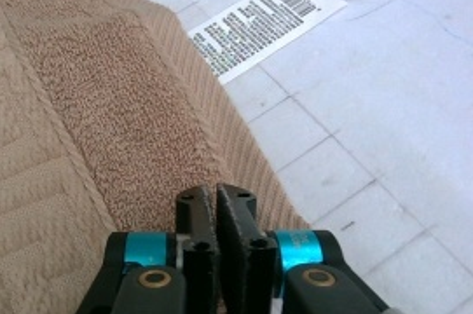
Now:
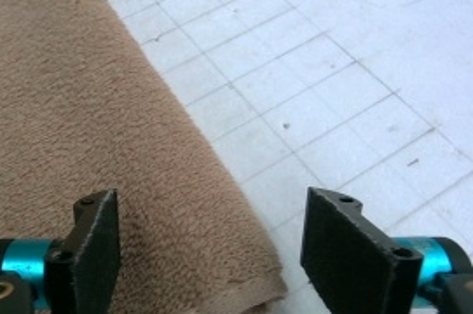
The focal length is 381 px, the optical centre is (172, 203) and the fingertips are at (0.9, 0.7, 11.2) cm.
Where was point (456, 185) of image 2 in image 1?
[397, 254]
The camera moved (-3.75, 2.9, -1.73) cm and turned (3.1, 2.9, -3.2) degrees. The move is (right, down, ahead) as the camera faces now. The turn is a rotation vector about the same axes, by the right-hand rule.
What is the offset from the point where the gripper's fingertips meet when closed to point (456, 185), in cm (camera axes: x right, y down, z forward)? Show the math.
Match in image 1: (397, 254)
Lens distortion: small
Corrected for the turn = (397, 254) rotated by (-3.1, -2.9, 3.2) degrees = (370, 285)
Disparity in y = 285 − 185 = 100 px
Pixels from centre = 285 − 203 = 82 px
Depth = (focal length × move down − pixels from centre × move ahead) / disparity = (381 × 2.9 − 82 × (-1.73)) / 100 = (1104.9 − (-141.86)) / 100 = 1246.76 / 100 = 12.5 cm
Right of the camera ≈ 9.5 cm
Down from the camera ≈ -0.6 cm
Offset = (right, down, depth) − fingertips = (9.5, -0.6, 12.5) − (0.9, 0.7, 11.2) = (8.6, -1.3, 1.3) cm
Would the fingertips close on that exact spot? no
